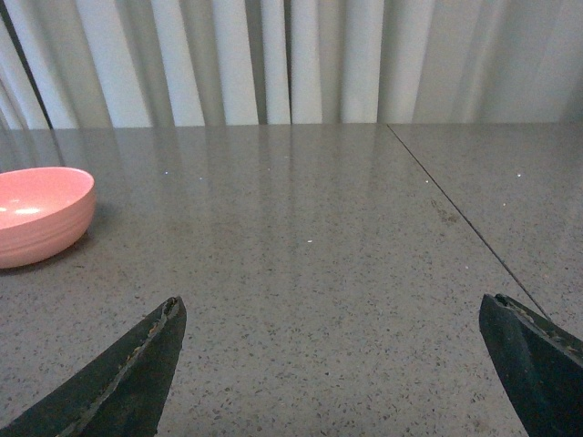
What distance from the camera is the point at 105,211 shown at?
1.362ft

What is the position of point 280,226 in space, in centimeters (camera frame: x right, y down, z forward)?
(-1.2, 0.4, 38.3)

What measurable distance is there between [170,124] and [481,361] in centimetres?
70.3

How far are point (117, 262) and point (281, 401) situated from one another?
20.6cm

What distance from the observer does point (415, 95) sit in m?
0.723

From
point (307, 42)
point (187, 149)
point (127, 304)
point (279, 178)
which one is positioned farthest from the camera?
point (307, 42)

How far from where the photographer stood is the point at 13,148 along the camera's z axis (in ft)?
2.047

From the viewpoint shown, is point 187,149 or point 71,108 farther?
point 71,108

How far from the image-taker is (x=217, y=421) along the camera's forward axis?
20.2cm

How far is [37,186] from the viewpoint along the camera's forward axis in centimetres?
38.6

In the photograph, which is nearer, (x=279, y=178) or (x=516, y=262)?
(x=516, y=262)

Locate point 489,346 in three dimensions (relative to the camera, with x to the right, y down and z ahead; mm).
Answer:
(53, 33, 96)

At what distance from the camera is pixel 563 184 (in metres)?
0.468

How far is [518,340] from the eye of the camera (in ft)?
0.277

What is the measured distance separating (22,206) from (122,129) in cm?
36.8

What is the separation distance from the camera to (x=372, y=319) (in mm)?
267

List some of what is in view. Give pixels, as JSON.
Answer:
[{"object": "bowl", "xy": [41, 213]}]

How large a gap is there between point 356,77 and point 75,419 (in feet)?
2.379
